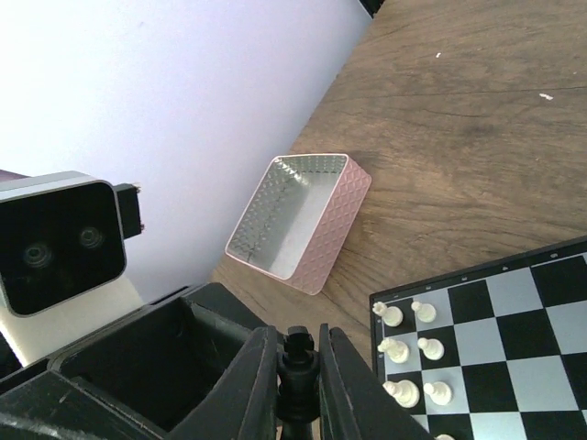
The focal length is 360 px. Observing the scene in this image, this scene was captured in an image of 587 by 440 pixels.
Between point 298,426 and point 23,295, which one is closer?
point 298,426

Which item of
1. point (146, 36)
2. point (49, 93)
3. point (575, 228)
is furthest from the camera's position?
point (146, 36)

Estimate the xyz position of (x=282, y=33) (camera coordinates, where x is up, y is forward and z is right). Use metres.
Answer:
(0.344, 0.656, -0.018)

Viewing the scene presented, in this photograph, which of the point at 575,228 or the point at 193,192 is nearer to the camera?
the point at 575,228

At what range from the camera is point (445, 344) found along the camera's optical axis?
0.922ft

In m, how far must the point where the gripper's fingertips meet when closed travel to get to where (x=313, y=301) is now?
0.34

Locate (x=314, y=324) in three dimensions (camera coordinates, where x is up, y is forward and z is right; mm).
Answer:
(-119, 410, 26)

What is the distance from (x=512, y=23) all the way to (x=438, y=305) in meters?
0.35

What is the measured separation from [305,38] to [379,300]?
0.55 m

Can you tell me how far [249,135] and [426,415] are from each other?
53.9 cm

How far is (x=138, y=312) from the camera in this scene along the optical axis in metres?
0.15

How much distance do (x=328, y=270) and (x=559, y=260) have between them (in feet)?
0.76

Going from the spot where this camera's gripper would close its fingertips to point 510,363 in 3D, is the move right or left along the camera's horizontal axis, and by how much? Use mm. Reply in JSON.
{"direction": "right", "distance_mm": 149}

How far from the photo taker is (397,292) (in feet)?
1.10

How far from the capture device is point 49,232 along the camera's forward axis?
124mm

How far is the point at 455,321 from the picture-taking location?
28.5cm

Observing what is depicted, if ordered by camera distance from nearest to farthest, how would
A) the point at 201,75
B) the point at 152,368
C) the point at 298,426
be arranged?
the point at 298,426 → the point at 152,368 → the point at 201,75

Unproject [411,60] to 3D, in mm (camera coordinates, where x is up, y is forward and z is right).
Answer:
(232, 519, 175)

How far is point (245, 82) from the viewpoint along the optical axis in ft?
2.11

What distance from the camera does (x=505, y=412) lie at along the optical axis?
0.765ft

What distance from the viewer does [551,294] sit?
247 mm

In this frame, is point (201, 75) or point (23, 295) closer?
point (23, 295)

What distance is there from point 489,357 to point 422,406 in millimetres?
63

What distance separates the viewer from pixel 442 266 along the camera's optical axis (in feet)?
1.09

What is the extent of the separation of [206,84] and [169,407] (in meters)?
0.56

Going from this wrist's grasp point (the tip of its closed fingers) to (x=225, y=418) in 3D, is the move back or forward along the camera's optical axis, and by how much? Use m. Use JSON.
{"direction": "back", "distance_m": 0.041}

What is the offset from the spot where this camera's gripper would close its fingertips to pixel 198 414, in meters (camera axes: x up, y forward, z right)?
(0.004, -0.040, -0.016)
